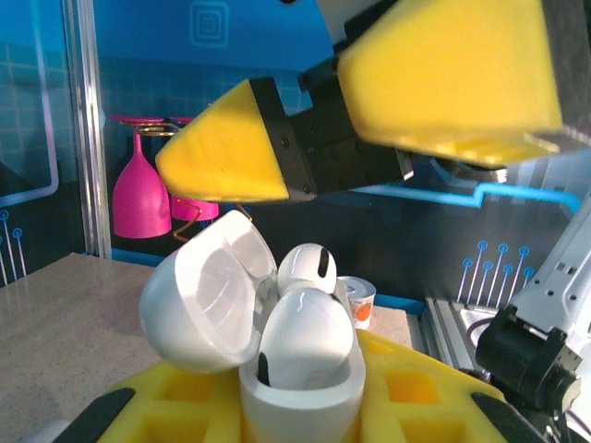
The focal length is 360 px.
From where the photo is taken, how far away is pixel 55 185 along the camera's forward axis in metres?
0.704

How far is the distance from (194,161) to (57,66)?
0.713 metres

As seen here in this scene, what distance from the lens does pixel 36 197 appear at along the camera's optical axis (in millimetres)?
664

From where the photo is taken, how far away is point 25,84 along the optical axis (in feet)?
2.000

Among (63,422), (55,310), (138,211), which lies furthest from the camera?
(55,310)

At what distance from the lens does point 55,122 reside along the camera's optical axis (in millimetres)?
679

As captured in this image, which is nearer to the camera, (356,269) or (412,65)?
(412,65)

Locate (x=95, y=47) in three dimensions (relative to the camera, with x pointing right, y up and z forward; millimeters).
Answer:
(-390, 339, 694)

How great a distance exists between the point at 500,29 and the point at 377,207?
2.100 ft

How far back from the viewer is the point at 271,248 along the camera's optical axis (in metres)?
0.756

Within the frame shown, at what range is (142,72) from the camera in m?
0.697

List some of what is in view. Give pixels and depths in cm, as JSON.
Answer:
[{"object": "lid", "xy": [208, 295], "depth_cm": 5.5}]

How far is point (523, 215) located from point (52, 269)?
0.899 meters

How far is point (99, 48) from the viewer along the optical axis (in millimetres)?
698

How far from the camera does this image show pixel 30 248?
0.668 metres

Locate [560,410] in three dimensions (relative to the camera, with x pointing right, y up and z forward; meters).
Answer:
(0.258, -0.184, 0.346)
